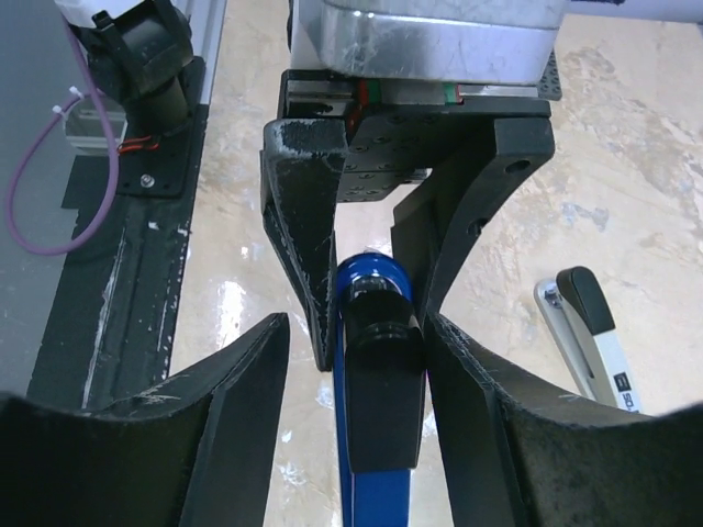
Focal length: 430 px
1. The spot at pixel column 457, row 104 is how far from the camera?
Roughly 123 millimeters
2. Estimate how far from the lens the spot at pixel column 271, row 255 is.
Roughly 438 millimeters
3. How far from the spot at pixel column 457, row 104 is the spot at pixel column 533, row 509?
Roughly 102 millimeters
